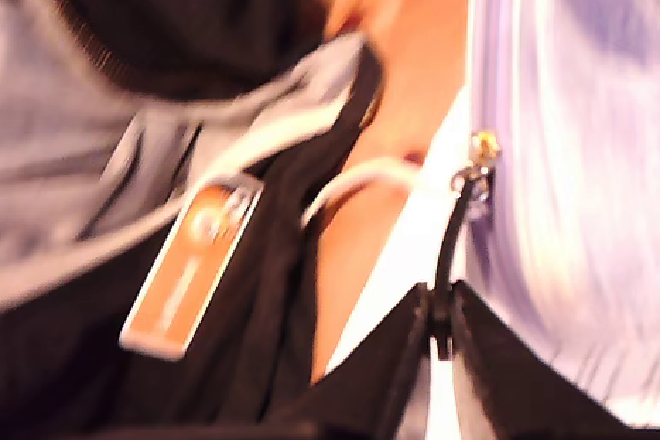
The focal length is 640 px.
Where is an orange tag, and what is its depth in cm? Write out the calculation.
Pixel: (190, 266)
Edge pixels: (147, 354), (233, 175)
Size in pixels = sqrt((233 - 147)**2 + (354 - 175)**2) = 199 px
True size ~ 10.3 cm
Depth = focal length * true size / size in pixels = 640 * 10.3 / 199 = 33.1 cm
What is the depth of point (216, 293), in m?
0.349
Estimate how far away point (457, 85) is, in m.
0.342
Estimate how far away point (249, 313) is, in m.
0.325
